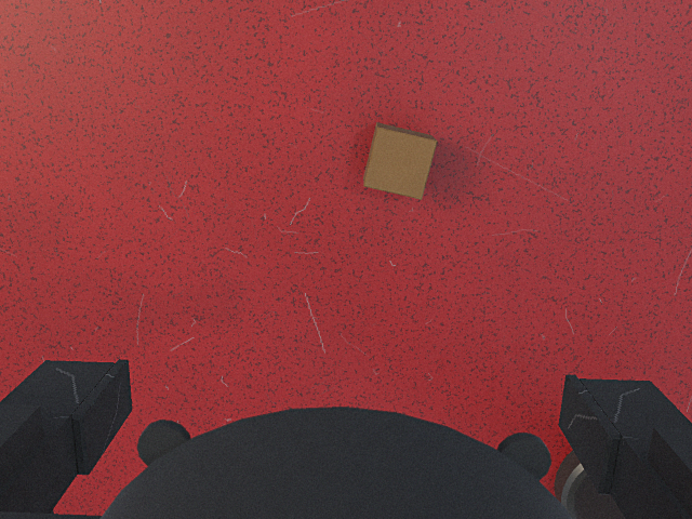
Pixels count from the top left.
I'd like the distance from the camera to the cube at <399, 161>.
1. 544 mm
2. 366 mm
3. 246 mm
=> 2. 366 mm
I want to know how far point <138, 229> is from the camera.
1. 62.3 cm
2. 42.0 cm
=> 2. 42.0 cm
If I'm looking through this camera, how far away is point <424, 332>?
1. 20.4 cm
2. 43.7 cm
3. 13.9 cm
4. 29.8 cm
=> 2. 43.7 cm
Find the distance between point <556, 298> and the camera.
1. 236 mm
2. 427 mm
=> 2. 427 mm
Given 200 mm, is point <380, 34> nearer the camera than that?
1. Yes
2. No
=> 2. No
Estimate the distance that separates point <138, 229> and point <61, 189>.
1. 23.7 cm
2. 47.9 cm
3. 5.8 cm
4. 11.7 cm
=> 3. 5.8 cm
